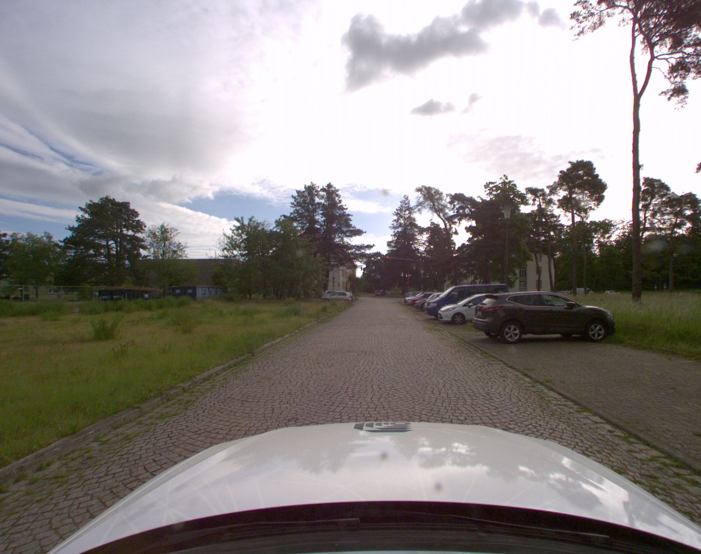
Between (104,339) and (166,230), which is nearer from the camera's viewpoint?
(104,339)

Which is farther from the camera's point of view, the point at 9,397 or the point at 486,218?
the point at 486,218

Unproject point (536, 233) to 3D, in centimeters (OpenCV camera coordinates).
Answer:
(3997, -920, 7169)

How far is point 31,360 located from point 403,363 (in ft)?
26.6

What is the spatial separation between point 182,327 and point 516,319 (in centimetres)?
1167

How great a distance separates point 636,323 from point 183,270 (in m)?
73.5

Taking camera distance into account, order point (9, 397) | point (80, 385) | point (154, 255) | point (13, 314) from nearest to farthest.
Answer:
point (9, 397) → point (80, 385) → point (13, 314) → point (154, 255)

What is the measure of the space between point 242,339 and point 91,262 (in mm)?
67290

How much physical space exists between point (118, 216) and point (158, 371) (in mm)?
71934

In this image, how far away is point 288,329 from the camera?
44.4ft

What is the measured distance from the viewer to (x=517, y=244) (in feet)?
163

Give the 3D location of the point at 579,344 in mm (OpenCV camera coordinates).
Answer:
(6654, 1932, 9474)

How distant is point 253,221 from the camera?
40.9m

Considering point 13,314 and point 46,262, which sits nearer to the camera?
point 13,314

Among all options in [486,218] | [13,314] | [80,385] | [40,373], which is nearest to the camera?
[80,385]

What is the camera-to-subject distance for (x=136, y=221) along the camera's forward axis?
7390 centimetres

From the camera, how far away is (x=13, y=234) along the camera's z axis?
72867 millimetres

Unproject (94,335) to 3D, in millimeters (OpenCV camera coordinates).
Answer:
(-8691, 1983, 12597)

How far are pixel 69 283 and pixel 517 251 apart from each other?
73999mm

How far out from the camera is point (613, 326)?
10108 mm

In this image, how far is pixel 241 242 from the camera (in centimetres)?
4089

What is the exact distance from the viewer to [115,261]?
208 feet

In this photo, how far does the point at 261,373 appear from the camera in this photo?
22.5 ft
